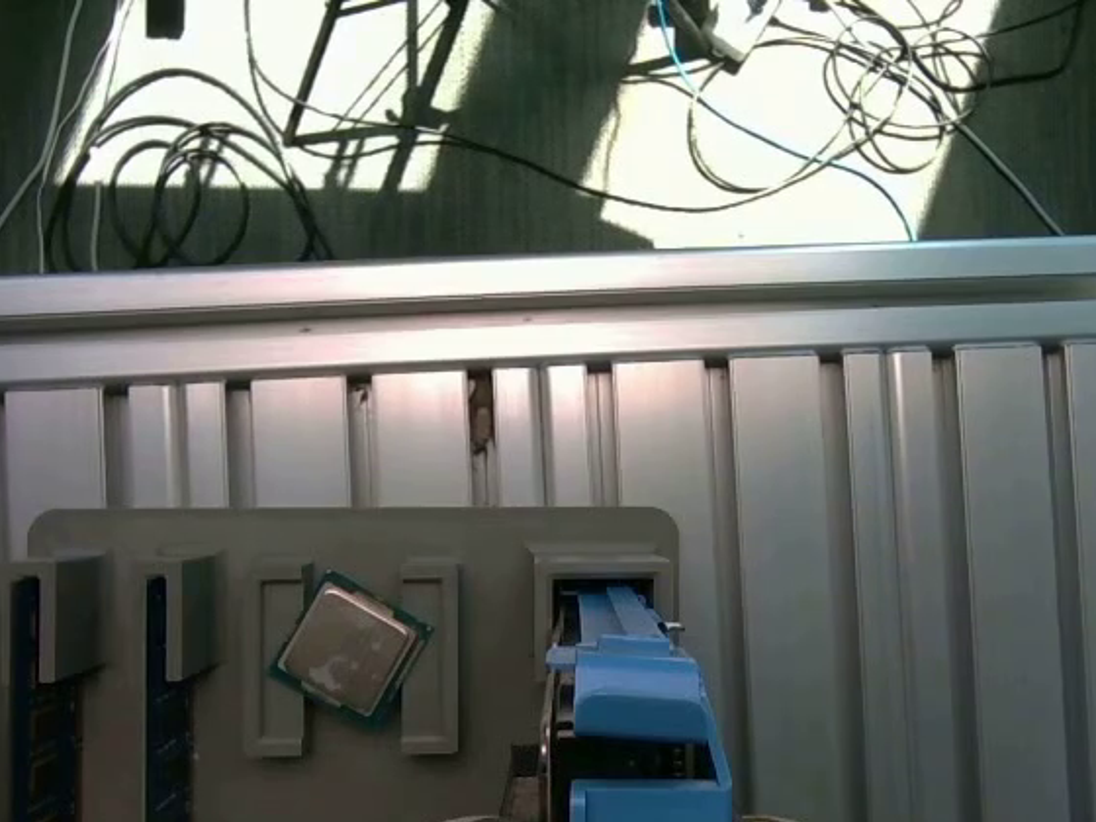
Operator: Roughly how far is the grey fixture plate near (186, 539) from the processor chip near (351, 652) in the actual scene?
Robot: 6.4 cm
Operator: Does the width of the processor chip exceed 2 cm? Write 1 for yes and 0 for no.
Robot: 1
